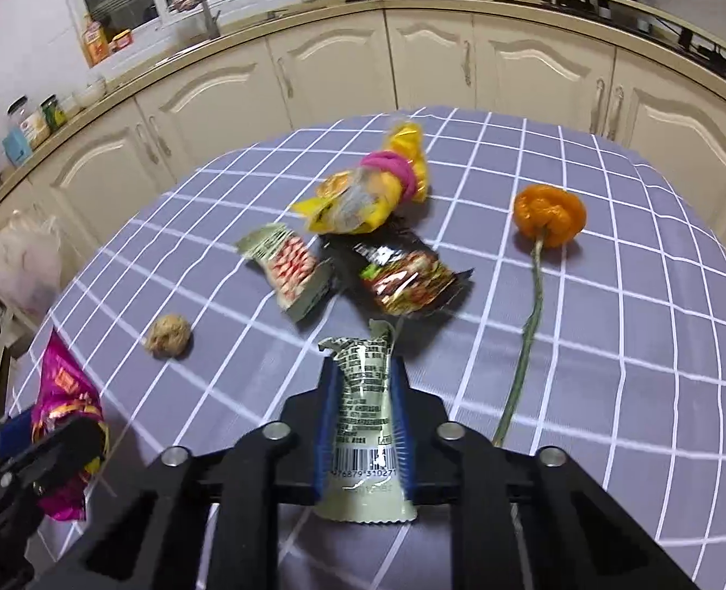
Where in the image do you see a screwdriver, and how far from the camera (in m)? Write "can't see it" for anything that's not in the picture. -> can't see it
Estimate, in the real 3D scene, the distance from the pale green wrapper @ (x=364, y=422) to pixel (x=574, y=113). Write "can't see it" for anything that's not in the picture. -> 0.810 metres
Is there a dark wrapper in this image? Answer yes or no. -> Yes
Where in the image can you see an orange flower? Write "can't see it" for anything that's not in the picture. -> (x=549, y=216)
Where in the image do you see the red-checked wrapper, and how far from the camera (in m)? Write "can't see it" for anything that's not in the picture. -> (x=291, y=270), 0.156 metres
quick q: pixel (x=107, y=314) under 0.1 metres from the cam? Answer yes or no. -> No
